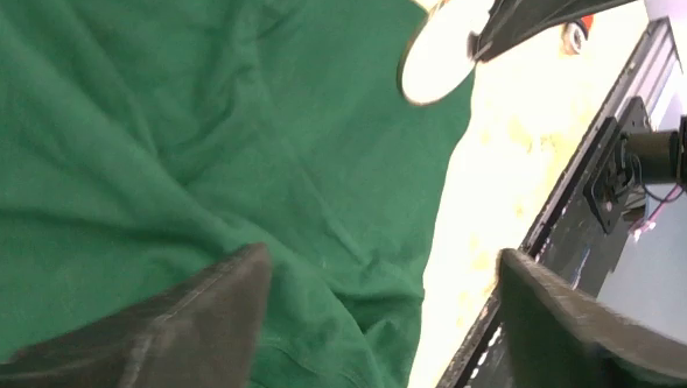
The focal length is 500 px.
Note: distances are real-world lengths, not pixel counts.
The segment joining point <105, 171> and point <362, 245> has a length of 151 mm.
Relative to the camera, point <349, 379> sits at a depth of 281 mm.
In the depth comparison of point <362, 245> and point <610, 256>, the closer one is point <362, 245>.
Point <105, 171> is at a depth of 228 mm.
The vector from point <651, 55> to point <349, 379> has a length of 641 mm.
